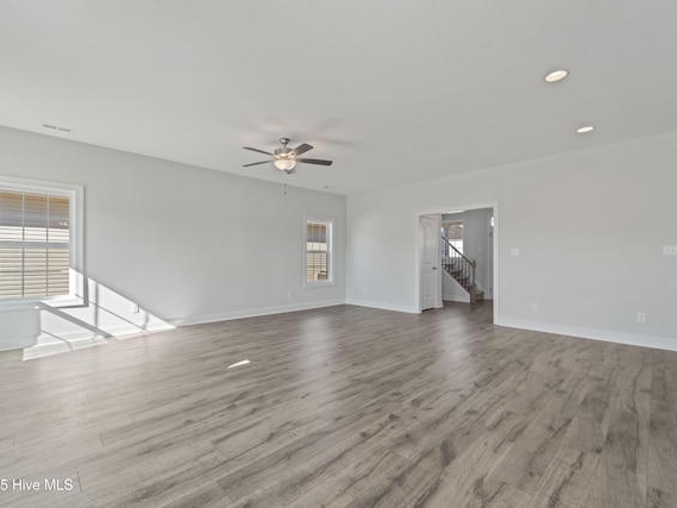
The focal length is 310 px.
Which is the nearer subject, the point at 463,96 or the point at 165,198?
the point at 463,96

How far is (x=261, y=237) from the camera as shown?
681cm

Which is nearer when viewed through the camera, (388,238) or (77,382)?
(77,382)

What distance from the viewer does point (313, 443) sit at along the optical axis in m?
2.10

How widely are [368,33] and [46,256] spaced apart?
5.27 m

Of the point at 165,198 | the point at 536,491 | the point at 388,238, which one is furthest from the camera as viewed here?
the point at 388,238

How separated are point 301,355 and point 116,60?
138 inches

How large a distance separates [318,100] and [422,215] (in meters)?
4.38

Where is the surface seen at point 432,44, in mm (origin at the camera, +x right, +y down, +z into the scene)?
(737, -1637, 2442)

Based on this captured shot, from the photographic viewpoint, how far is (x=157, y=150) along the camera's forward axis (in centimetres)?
503

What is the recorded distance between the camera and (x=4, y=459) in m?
1.97

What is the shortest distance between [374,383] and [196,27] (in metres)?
3.33

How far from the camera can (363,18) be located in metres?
2.21

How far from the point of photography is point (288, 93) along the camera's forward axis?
320 centimetres

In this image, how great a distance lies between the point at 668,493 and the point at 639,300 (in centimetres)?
375

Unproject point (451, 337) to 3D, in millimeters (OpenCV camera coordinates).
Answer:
(1755, 1292, 4830)

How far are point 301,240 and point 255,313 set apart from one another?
6.52 ft

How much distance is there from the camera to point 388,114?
3.64m

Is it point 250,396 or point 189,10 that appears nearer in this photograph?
point 189,10

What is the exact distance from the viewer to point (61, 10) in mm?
2196

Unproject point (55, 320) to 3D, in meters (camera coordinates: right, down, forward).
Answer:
(-4.05, 0.95, 4.58)

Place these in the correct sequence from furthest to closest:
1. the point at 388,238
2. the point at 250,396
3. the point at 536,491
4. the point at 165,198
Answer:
the point at 388,238, the point at 165,198, the point at 250,396, the point at 536,491

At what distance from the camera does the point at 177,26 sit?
2.32 m
